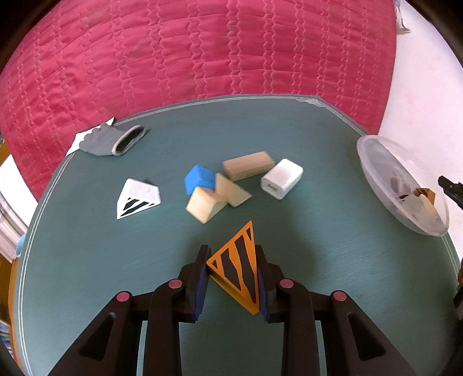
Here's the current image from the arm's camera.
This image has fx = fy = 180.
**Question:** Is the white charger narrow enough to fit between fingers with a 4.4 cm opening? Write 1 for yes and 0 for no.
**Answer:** 1

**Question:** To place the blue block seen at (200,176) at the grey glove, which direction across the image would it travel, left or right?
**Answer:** left

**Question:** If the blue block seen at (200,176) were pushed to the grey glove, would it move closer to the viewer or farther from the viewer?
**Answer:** farther

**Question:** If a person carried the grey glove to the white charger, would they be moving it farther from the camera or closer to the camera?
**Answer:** closer

